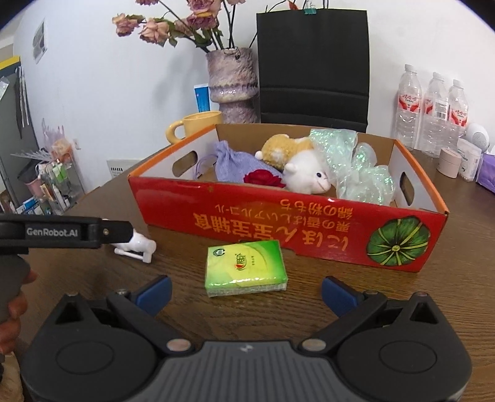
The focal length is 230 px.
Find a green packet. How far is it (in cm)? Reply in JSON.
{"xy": [253, 267], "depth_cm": 18.6}
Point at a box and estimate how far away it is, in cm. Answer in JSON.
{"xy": [398, 236], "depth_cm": 16.3}
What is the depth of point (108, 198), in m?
0.364
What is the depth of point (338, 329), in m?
0.063
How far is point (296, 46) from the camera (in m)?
0.380
